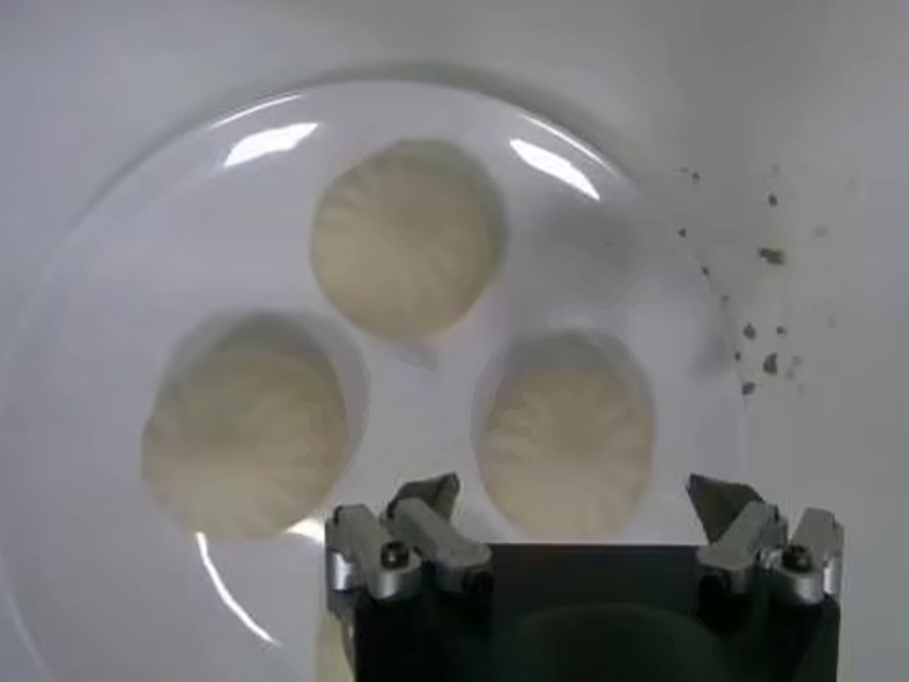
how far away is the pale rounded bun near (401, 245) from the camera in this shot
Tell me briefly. Roughly 26.0 cm.
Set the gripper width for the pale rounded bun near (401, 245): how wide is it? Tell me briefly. About 7.9 cm.
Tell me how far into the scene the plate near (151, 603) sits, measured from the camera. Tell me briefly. 26.0 cm from the camera.
